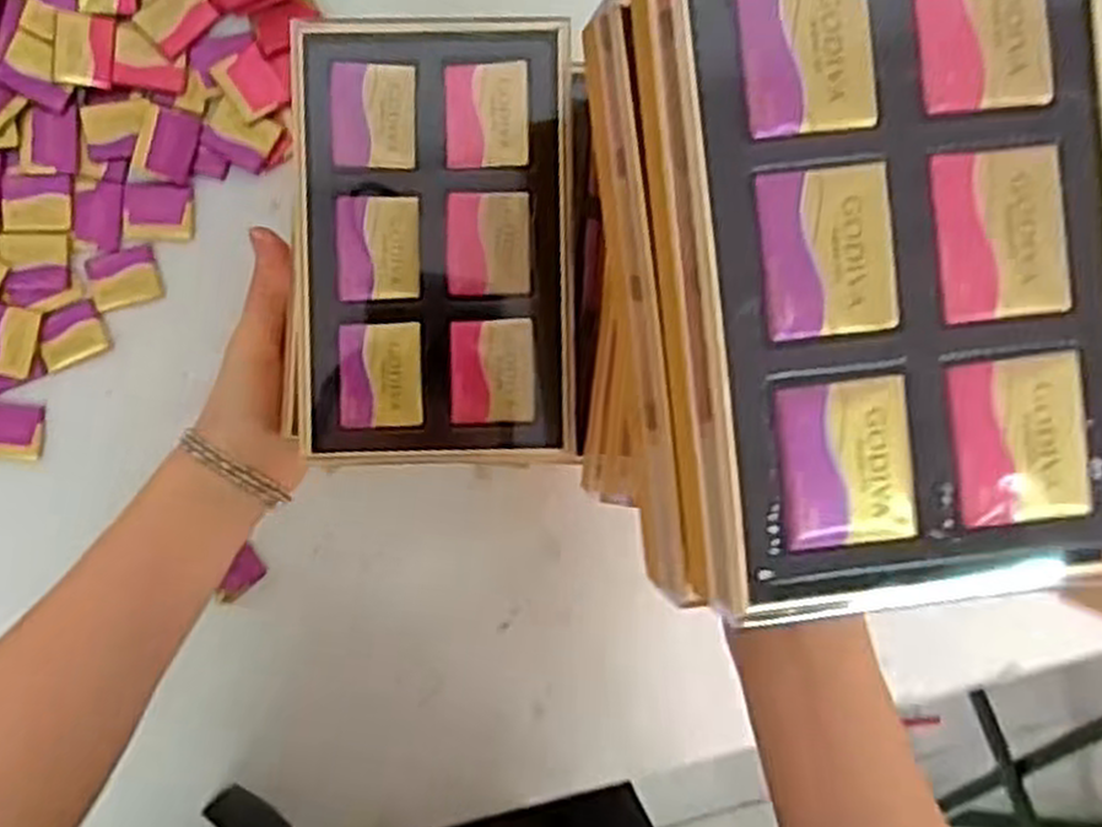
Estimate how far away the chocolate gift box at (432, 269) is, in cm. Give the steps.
Opposite edges: (432, 20), (432, 460)
True size ≈ 16.8 cm
Size in pixels = 460 − 20 = 440 px
Focal length ≈ 940 px
Depth = focal length × true size ÷ size in pixels = 940 × 16.8 ÷ 440 = 35.9 cm
